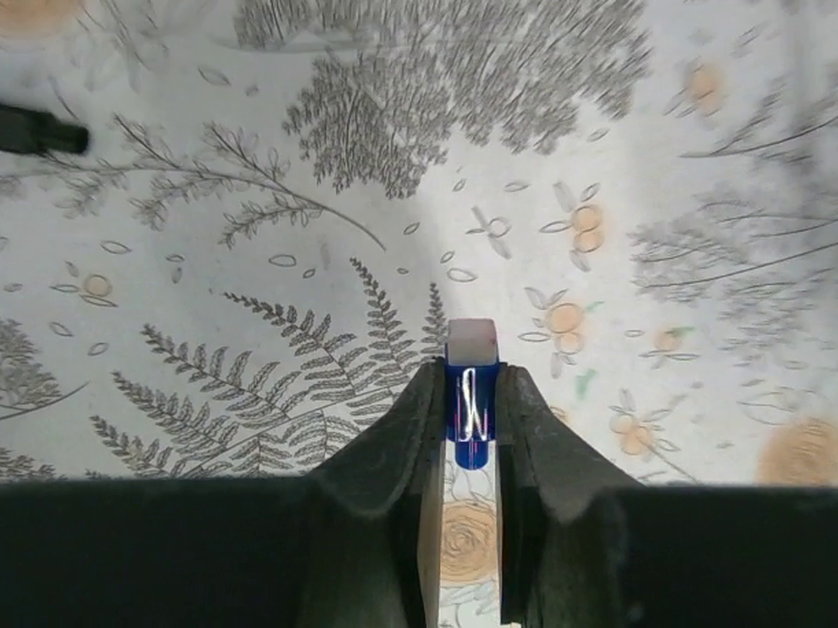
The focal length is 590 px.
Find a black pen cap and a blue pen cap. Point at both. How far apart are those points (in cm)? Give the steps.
Black pen cap: pixel (8, 124), depth ≈ 16.1 cm
Blue pen cap: pixel (473, 405), depth ≈ 13.3 cm
Difference across the image ≈ 14.8 cm
Depth difference = 16.1 − 13.3 = 2.8 cm
Straight-line distance = √(difference across the image² + depth difference²) = √(14.8² + 2.8²) = 15.1 cm
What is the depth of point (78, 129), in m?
0.170
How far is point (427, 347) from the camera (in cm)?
21.0
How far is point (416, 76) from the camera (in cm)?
18.6
